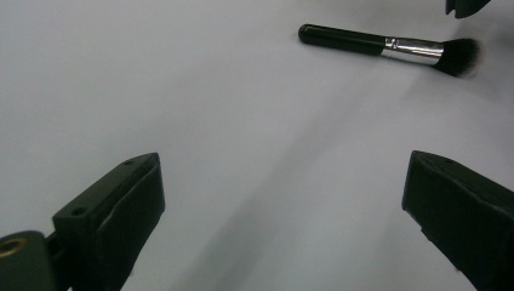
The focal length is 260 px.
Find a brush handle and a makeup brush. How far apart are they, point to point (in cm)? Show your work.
Brush handle: at (355, 41), depth: about 24.1 cm
Makeup brush: at (452, 56), depth: about 23.2 cm
Difference in the image plane: about 8.5 cm
Depth difference = 24.1 - 23.2 = 0.9 cm
Distance = sqrt(difference in the image plane^2 + depth difference^2) = sqrt(8.5^2 + 0.9^2) = 8.5 cm
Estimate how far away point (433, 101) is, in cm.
22.2
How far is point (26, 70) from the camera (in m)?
0.211
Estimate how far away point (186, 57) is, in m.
0.231
